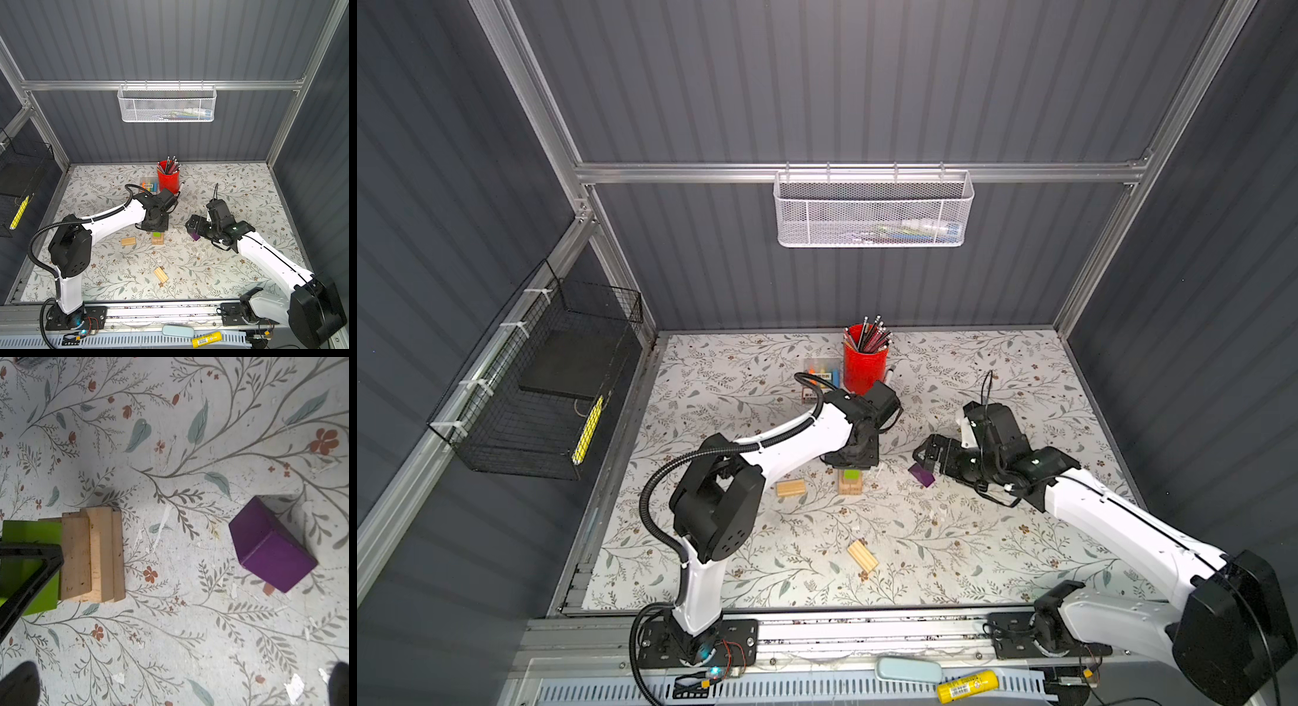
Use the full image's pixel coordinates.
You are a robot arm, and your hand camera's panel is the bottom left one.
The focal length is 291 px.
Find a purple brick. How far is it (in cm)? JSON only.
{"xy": [272, 547], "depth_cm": 17.1}
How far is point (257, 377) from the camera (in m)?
0.200
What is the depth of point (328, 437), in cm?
17.7
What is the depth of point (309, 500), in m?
0.183
